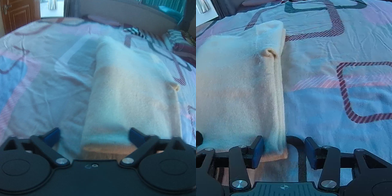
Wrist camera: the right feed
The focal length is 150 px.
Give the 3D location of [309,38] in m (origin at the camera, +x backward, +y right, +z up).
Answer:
(-0.273, 0.031, 0.113)

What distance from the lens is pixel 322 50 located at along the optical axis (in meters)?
0.24

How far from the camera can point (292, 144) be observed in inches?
6.18

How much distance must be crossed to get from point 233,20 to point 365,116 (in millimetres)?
498

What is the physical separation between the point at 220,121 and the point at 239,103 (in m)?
0.03

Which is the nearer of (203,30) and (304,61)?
(304,61)

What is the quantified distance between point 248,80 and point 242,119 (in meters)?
0.05

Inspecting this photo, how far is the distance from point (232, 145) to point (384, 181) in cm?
14.7

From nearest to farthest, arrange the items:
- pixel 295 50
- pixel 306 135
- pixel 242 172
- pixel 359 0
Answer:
pixel 242 172 → pixel 306 135 → pixel 295 50 → pixel 359 0

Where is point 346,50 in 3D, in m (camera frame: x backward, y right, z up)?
(-0.232, 0.087, 0.078)

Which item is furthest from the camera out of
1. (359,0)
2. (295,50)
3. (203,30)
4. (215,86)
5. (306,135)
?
(203,30)

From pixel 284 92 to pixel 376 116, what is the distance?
12.0 centimetres

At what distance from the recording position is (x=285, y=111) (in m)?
0.18

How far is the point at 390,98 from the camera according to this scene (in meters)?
0.16

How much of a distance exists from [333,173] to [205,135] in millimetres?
162

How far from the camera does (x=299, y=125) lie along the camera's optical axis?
16.9 cm

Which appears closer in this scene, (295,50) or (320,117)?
(320,117)

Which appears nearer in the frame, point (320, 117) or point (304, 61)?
point (320, 117)

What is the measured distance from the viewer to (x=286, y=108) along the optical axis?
0.19 meters

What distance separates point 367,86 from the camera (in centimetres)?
18.0

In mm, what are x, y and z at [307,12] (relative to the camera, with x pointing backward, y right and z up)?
(-359, 38, 227)

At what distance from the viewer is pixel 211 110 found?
17.6cm

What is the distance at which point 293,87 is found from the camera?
0.669ft
